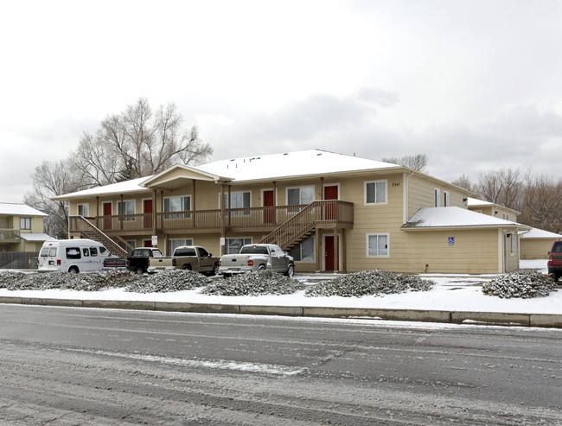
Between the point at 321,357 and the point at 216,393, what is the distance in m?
2.31

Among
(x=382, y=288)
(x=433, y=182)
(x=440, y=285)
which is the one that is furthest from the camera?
(x=433, y=182)

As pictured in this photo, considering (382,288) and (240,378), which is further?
(382,288)

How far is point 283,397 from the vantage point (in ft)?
19.4

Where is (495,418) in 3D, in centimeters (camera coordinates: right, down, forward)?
(205, 197, 511)

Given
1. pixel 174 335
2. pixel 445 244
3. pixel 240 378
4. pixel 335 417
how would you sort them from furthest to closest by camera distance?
1. pixel 445 244
2. pixel 174 335
3. pixel 240 378
4. pixel 335 417

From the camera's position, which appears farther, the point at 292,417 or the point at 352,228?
the point at 352,228

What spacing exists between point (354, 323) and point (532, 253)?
42440 mm

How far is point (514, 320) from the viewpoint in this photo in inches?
435

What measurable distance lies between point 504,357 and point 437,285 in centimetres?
929

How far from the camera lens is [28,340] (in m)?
9.99

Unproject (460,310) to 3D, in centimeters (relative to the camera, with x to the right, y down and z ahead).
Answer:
(391, 213, 1165)

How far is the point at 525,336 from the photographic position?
958 centimetres

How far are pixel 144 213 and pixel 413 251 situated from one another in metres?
18.2

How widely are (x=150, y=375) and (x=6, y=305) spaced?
12.7m

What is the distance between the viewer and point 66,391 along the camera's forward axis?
20.8ft

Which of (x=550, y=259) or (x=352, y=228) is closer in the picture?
(x=550, y=259)

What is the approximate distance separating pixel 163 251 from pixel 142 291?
64.3 feet

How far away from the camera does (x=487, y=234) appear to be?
2725 cm

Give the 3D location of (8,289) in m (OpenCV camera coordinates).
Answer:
(-10.41, 2.94, 20.41)

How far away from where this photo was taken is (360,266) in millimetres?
30109

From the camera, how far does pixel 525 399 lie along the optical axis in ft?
18.6

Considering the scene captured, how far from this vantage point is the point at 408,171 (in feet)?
95.2
